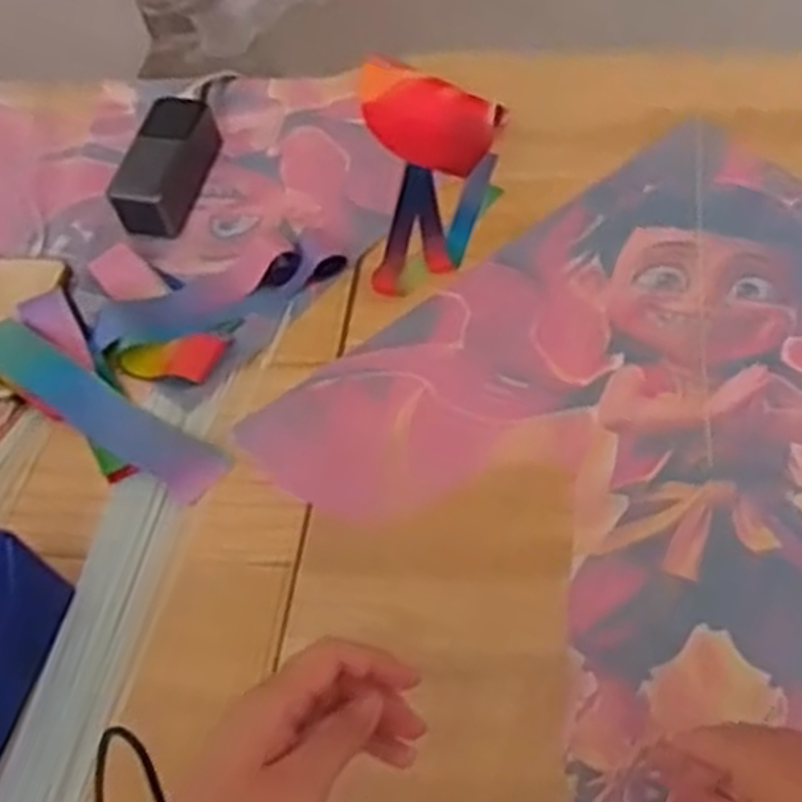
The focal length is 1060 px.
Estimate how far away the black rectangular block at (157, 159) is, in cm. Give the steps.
Edge pixels: (201, 99), (130, 233)
Actual size ≈ 14.2 cm
Apparent size = √((201 − 130)² + (233 − 99)²) = 152 px
Depth = focal length × actual size ÷ apparent size = 1060 × 14.2 ÷ 152 = 99.0 cm
